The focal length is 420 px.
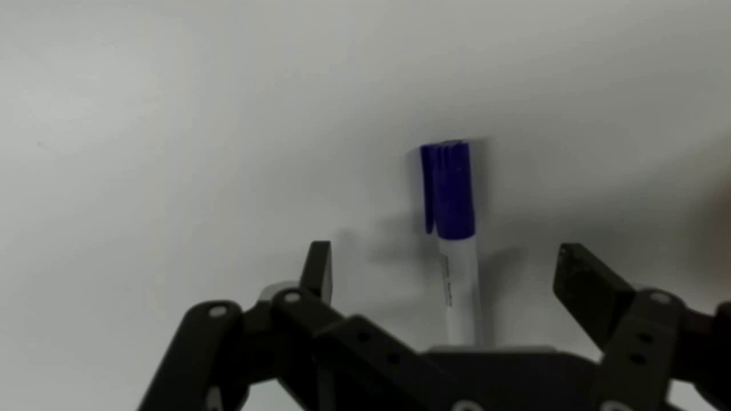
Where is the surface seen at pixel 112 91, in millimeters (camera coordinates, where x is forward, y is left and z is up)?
(173, 105, 48)

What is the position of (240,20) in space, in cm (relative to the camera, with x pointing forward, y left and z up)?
(16.0, 4.9, 7.1)

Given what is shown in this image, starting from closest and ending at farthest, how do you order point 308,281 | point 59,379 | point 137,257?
point 308,281
point 137,257
point 59,379

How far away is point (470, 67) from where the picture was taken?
15.9 cm

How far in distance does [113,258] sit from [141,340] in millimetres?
46

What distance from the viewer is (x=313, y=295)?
0.389 feet

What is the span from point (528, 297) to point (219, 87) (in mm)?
160

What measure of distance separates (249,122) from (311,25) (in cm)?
4.6

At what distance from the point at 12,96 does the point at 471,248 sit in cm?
20.3

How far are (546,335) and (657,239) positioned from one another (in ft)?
0.21

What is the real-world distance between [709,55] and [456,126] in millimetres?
92

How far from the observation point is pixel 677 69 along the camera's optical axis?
154 millimetres

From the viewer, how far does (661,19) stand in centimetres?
14.9

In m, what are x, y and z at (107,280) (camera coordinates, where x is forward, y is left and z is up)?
(0.203, 0.126, -0.036)

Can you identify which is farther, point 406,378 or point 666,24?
point 666,24

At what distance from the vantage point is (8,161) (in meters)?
0.19

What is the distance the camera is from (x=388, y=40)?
158 mm

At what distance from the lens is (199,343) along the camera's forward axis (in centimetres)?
9.6

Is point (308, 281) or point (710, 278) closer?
point (308, 281)

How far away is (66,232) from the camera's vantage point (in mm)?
197

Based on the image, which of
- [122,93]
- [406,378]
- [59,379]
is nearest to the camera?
[406,378]

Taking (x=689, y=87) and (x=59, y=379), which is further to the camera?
(x=59, y=379)

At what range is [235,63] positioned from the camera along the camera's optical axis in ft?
0.54
